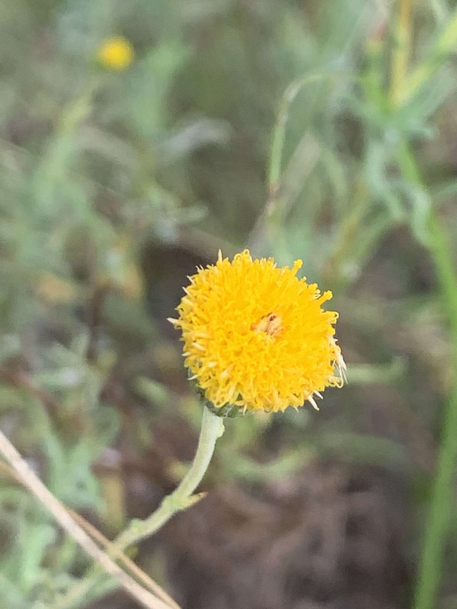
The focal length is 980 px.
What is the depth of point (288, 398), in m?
0.087
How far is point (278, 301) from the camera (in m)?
0.087
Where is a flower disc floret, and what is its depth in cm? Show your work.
Position in the image: (258, 335)
Opposite edges: (189, 285), (339, 386)
Size in the image = √((339 − 189)² + (386 − 285)²) = 181 px
Physical size ≈ 1.6 cm
Depth = focal length × physical size / size in the image = 980 × 1.6 / 181 = 8.7 cm
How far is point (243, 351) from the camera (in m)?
0.085
